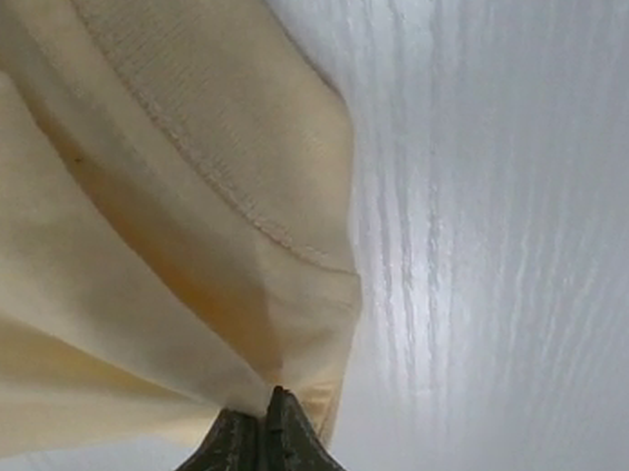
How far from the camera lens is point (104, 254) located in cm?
13.4

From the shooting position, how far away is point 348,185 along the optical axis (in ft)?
0.441

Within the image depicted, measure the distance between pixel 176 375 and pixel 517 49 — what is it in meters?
0.092

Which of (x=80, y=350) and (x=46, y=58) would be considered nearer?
(x=46, y=58)

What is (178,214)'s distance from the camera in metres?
0.132

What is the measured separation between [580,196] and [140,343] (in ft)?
0.308

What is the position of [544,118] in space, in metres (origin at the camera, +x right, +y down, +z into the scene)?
(0.041, -0.020, 0.131)

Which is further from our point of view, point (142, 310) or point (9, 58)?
point (142, 310)

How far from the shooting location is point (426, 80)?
12.2 cm

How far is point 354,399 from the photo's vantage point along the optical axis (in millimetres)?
186

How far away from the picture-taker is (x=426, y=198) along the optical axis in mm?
140

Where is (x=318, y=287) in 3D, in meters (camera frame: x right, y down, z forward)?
(0.001, 0.011, 0.149)

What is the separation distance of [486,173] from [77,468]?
14.0 centimetres

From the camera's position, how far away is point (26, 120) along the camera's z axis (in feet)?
0.386

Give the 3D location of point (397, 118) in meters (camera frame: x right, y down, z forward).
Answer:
(0.014, -0.020, 0.127)

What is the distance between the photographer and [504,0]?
11.4 centimetres

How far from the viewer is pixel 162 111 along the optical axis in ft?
0.393

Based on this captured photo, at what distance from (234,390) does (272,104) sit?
0.064 metres

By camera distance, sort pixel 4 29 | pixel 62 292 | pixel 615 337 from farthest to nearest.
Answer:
1. pixel 615 337
2. pixel 62 292
3. pixel 4 29

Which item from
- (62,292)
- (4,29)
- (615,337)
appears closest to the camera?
(4,29)

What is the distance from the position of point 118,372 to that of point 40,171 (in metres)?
0.052

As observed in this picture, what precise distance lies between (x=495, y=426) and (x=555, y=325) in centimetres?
4.6

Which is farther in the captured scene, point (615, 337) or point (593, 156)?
point (615, 337)
